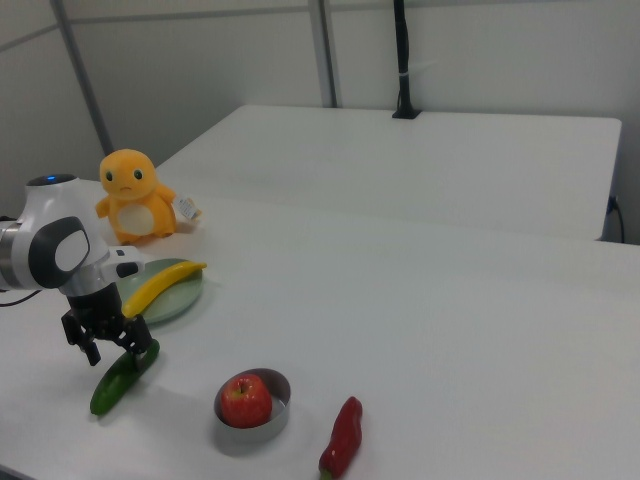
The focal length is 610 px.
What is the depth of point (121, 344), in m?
0.98
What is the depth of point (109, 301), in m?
0.95
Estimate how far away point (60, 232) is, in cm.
81.8
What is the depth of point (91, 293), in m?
0.95
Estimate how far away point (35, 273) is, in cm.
79.4
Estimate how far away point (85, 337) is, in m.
1.00
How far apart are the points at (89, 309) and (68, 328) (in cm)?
10.2
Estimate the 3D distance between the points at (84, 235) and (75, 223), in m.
0.02
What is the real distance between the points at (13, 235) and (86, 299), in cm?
17.1
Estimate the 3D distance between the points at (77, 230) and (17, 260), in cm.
8.8
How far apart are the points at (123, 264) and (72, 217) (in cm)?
11.9
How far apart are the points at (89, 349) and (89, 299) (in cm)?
14.2
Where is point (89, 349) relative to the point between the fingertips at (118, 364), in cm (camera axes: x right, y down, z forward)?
-4.7, -2.7, -0.6
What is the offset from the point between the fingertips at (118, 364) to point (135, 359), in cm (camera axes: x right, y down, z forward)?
4.0, -1.6, -3.6
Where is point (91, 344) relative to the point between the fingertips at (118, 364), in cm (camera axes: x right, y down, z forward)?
-4.6, -3.4, 0.0
